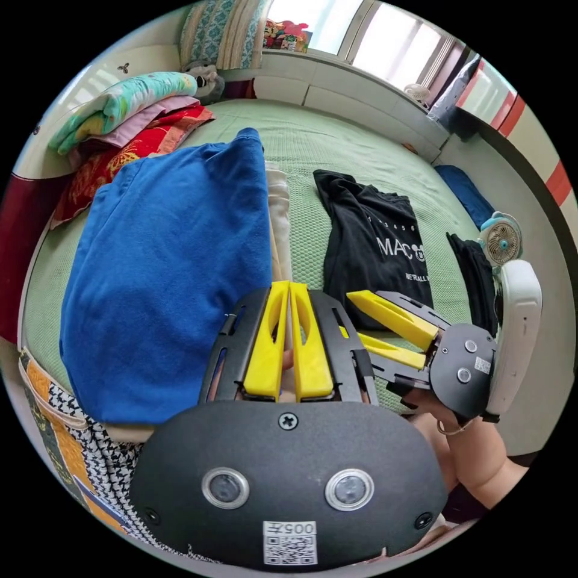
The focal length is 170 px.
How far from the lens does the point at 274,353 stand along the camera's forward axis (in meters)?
0.075

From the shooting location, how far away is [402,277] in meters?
0.278

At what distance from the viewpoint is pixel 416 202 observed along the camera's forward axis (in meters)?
0.403

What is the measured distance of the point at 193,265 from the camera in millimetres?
126

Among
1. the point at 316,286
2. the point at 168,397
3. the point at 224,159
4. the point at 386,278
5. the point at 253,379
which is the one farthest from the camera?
the point at 386,278

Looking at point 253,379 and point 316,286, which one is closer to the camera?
point 253,379

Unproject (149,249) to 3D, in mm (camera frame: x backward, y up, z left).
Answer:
(-104, 35, 116)

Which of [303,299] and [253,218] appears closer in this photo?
[303,299]

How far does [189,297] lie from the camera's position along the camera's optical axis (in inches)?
4.71

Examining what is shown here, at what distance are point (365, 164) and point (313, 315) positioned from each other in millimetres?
596

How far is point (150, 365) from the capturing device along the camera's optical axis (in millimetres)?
94

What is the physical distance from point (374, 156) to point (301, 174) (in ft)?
1.549

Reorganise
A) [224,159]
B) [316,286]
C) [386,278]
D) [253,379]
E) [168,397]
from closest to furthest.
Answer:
1. [253,379]
2. [168,397]
3. [224,159]
4. [316,286]
5. [386,278]

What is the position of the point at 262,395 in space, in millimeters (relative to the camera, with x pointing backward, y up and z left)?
(-61, -42, 13)

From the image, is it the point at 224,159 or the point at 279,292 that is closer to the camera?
the point at 279,292

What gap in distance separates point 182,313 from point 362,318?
22.1 cm

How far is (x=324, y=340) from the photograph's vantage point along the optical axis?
0.266ft

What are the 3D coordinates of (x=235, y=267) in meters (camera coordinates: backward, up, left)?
(-0.131, 0.020, 0.046)

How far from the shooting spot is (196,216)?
13.2 cm

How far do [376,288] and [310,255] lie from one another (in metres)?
0.119

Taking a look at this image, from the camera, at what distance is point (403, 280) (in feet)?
0.906

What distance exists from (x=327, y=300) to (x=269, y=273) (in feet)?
0.199

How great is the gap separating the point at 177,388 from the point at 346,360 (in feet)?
0.424
